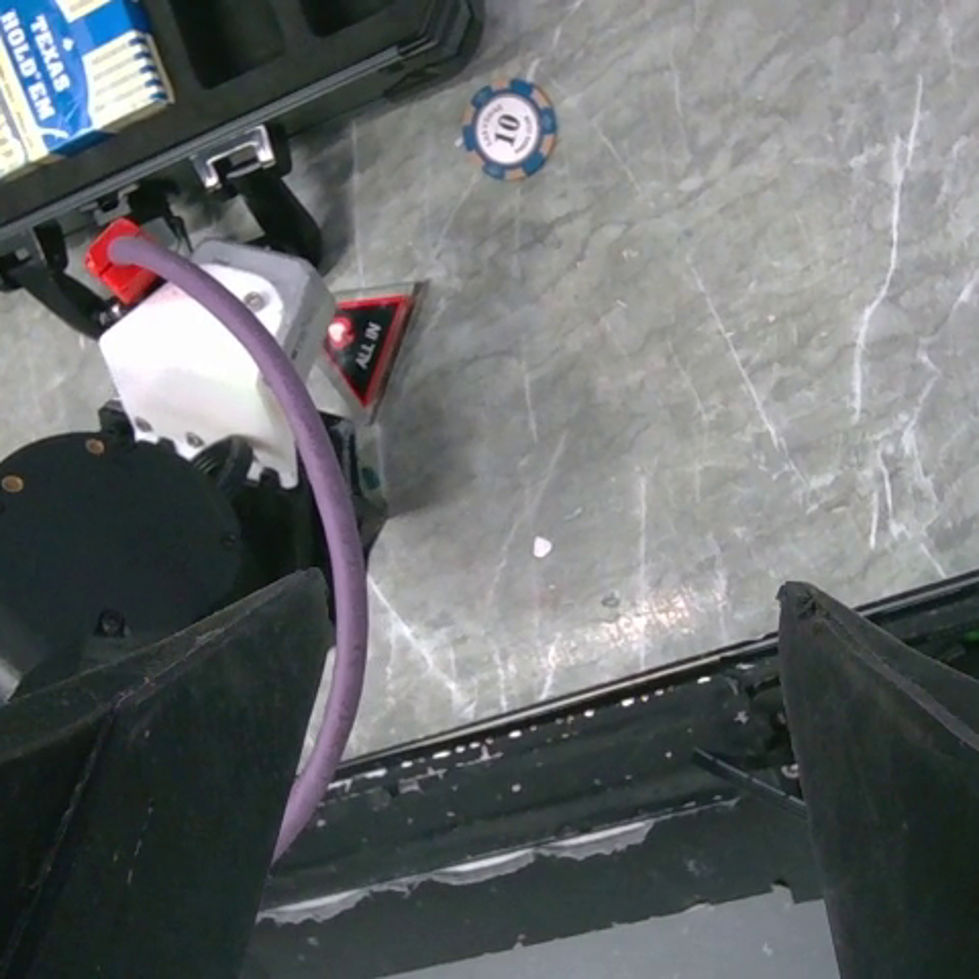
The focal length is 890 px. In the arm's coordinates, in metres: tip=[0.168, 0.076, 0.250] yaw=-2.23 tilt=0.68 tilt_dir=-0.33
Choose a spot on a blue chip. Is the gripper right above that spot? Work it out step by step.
Blue chip: at (510, 113)
Going straight down, the gripper lands at: (715, 401)
Offset right in the picture ≈ -0.088 m
Offset up in the picture ≈ 0.118 m
Picture right, in the arm's axes = (cos(yaw), sin(yaw)) = (cos(-2.23), sin(-2.23)) = (-0.612, -0.790)
Picture up, in the arm's axes = (-sin(yaw), cos(yaw)) = (0.790, -0.612)
Move = offset right × picture right + offset up × picture up = -0.088 × (-0.612, -0.790) + 0.118 × (0.790, -0.612) = (0.147, -0.003) m
Goal = tip + move = (0.168, 0.076) + (0.147, -0.003) = (0.315, 0.073) m
Length of the move = √(0.147² + (-0.003)²) = 0.147 m
Lined up (within 0.02 m)? 0.147 ≥ 0.02, so no
